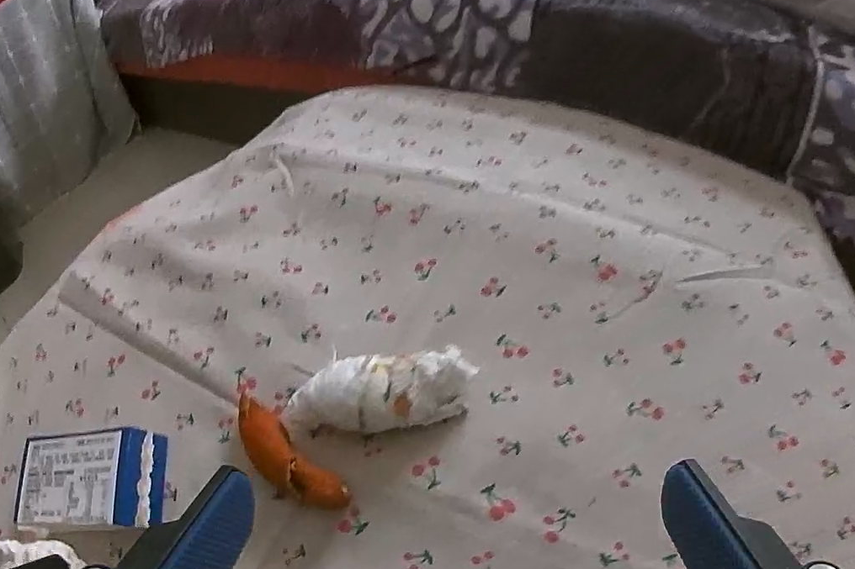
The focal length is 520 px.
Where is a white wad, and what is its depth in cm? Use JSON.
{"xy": [383, 394], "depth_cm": 23.1}
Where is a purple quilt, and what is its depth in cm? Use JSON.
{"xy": [595, 17], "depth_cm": 40.3}
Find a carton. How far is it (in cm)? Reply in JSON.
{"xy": [84, 477], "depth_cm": 21.9}
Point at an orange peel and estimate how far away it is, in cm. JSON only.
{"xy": [285, 443], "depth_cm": 23.3}
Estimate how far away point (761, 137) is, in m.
0.373
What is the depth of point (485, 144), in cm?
38.4
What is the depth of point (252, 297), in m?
0.309
